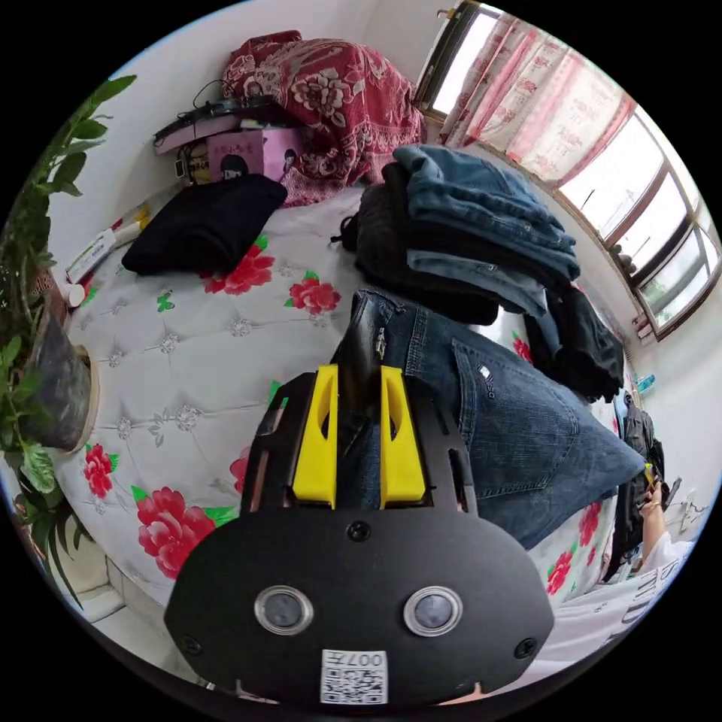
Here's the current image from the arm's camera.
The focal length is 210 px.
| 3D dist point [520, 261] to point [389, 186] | 239 mm |
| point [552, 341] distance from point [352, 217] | 577 mm |
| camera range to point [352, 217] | 426 mm |
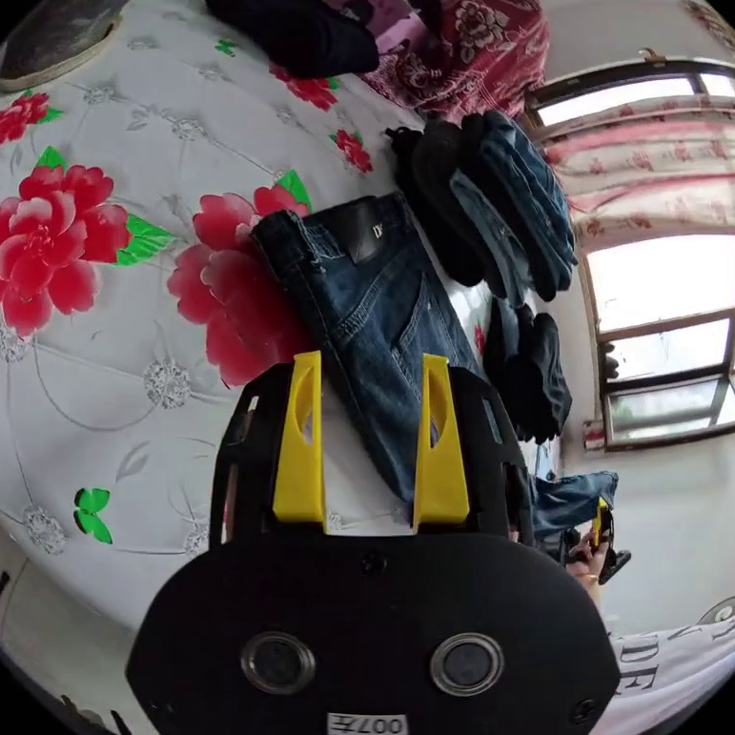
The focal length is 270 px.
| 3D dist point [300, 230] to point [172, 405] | 172 mm |
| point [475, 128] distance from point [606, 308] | 2182 mm |
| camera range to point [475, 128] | 337 mm |
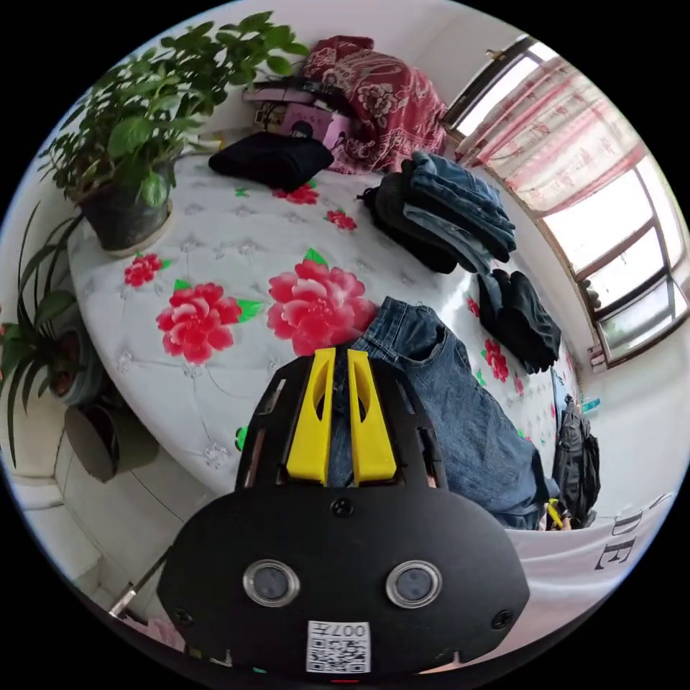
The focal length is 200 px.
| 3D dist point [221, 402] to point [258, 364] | 78 mm |
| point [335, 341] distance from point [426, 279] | 366 mm |
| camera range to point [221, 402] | 243 mm |
